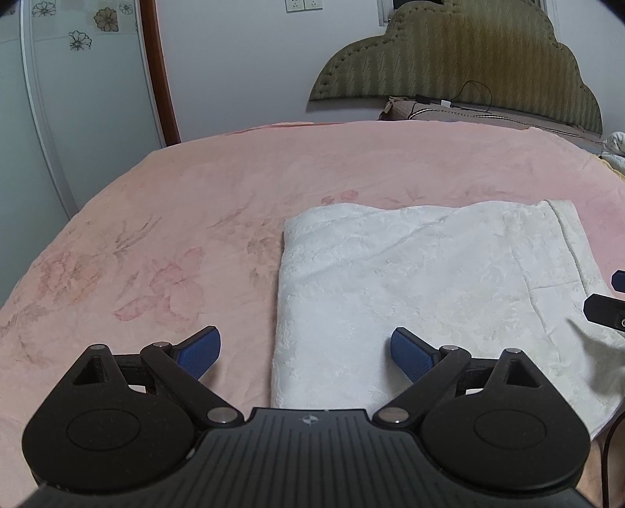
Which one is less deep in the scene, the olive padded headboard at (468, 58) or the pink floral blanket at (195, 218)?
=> the pink floral blanket
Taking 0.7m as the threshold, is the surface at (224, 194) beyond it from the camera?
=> no
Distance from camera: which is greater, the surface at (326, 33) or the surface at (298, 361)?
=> the surface at (326, 33)
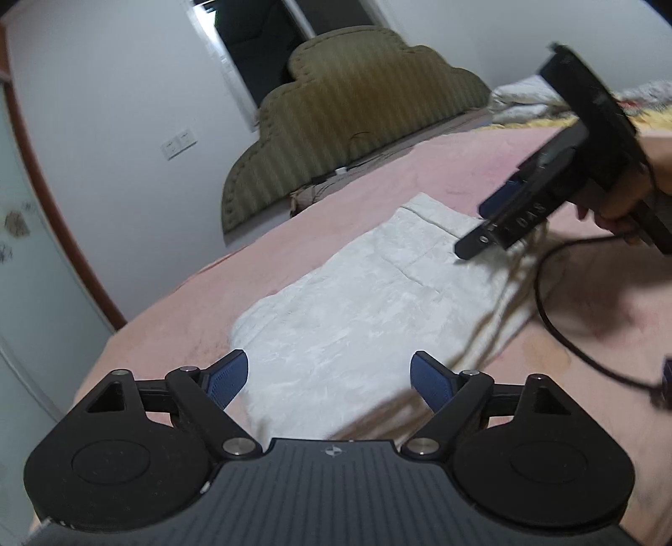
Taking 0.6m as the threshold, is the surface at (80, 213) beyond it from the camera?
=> yes
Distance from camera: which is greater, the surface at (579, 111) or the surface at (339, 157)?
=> the surface at (339, 157)
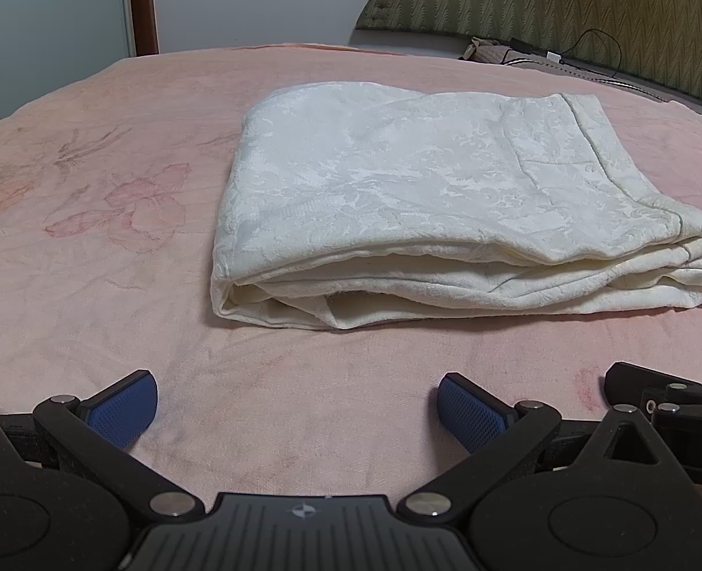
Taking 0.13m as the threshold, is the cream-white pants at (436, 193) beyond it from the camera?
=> yes
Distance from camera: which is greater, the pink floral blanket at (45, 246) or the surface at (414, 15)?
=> the surface at (414, 15)
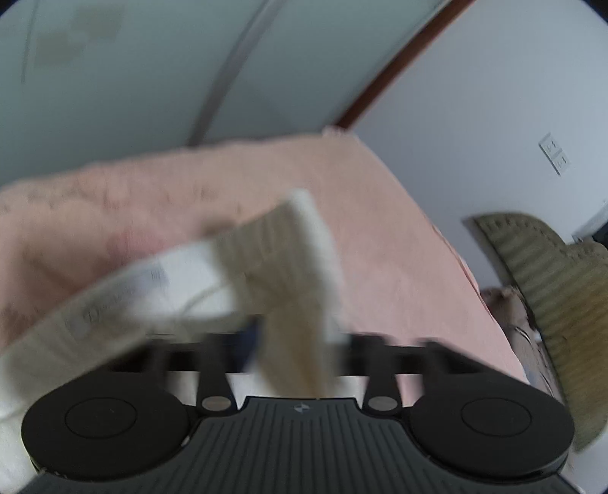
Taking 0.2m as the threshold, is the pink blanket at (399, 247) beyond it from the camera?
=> yes
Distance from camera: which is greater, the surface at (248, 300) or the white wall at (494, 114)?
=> the white wall at (494, 114)
